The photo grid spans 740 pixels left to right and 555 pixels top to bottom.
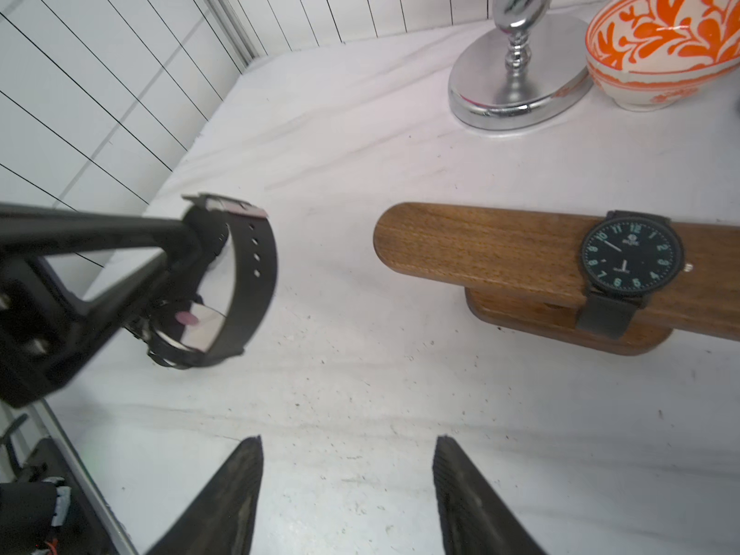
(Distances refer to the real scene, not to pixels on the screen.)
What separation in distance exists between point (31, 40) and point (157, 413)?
552 mm

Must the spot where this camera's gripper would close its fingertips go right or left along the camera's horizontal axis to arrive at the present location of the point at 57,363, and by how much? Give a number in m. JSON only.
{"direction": "left", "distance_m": 0.121}

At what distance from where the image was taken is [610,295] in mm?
172

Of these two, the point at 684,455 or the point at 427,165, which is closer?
the point at 684,455

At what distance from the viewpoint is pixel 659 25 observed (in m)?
0.296

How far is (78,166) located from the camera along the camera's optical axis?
500 millimetres

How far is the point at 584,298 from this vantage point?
17.8cm

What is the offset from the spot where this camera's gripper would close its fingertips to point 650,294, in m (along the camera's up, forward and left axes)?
(0.043, 0.070, -0.145)

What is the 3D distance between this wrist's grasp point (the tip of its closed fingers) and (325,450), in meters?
0.191

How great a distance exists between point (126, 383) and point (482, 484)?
1.502ft

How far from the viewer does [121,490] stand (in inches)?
12.13

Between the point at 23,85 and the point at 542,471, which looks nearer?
the point at 542,471

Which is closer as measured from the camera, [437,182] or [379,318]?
[379,318]

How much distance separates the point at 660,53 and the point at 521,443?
1.118 feet

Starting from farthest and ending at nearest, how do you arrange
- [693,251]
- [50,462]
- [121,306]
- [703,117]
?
1. [50,462]
2. [703,117]
3. [693,251]
4. [121,306]

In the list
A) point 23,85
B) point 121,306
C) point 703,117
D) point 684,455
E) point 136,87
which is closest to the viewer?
point 121,306

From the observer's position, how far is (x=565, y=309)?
0.231 m

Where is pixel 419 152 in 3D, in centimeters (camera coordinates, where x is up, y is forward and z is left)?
(13.8, 37.3, -5.7)

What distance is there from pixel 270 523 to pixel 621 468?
254 mm

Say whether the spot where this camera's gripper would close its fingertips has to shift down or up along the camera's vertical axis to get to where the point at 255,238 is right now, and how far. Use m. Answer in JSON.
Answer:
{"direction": "up", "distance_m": 0.066}

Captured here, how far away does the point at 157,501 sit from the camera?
29.1 cm

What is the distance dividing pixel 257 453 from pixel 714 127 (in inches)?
15.58

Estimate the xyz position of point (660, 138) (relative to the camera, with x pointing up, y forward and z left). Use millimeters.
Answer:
(111, 285, -246)

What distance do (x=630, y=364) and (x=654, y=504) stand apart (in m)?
0.075

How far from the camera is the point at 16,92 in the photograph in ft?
1.388

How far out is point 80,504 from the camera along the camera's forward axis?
30.4 centimetres

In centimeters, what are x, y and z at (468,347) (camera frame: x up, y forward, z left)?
(-5.3, 26.1, -7.9)
